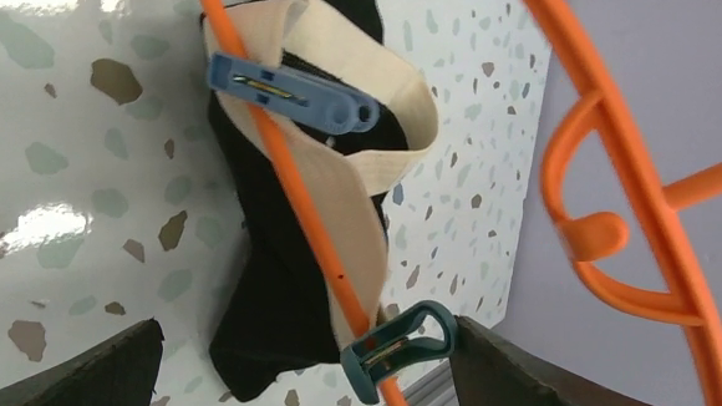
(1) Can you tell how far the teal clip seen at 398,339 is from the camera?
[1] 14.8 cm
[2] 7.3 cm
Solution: 1
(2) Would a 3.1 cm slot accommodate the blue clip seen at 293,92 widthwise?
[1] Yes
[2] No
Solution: 1
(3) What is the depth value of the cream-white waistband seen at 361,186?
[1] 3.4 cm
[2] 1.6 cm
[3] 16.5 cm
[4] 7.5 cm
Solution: 3
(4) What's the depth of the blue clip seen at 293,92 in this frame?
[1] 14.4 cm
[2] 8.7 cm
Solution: 1
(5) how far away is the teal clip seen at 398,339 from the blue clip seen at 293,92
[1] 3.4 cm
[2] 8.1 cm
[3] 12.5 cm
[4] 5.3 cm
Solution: 2
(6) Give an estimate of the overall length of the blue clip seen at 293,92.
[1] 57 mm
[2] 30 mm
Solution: 1
